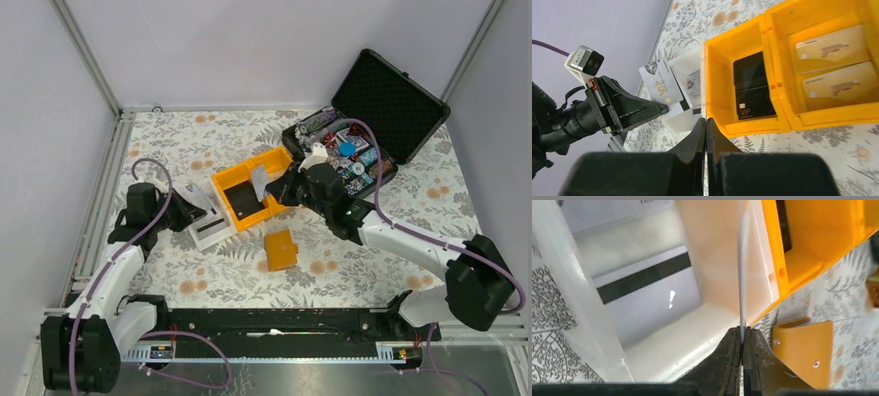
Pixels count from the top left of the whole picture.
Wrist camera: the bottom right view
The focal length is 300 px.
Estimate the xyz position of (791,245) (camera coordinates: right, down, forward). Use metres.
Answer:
(0.094, -0.056, 0.318)

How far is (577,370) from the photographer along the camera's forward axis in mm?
215

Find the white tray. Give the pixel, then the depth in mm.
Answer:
[660,350], 226 mm

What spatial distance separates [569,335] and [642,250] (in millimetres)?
74

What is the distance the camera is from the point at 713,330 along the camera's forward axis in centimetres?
22.9

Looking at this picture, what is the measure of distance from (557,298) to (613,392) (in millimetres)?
184

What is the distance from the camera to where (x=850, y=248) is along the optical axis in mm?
271

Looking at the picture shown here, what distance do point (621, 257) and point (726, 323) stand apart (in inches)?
3.52

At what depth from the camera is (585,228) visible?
19.0cm

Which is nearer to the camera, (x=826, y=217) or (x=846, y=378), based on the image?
(x=826, y=217)

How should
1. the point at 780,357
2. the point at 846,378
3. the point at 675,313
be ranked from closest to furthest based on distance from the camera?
the point at 675,313, the point at 780,357, the point at 846,378

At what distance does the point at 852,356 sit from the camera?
0.475 metres

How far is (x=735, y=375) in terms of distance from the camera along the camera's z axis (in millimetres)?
86

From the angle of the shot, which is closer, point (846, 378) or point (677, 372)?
point (677, 372)

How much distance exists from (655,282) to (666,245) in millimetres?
30

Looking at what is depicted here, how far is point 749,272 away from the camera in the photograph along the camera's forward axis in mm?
205

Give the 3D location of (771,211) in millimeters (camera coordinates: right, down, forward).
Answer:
(42, -55, 189)

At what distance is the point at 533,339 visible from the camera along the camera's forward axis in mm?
196
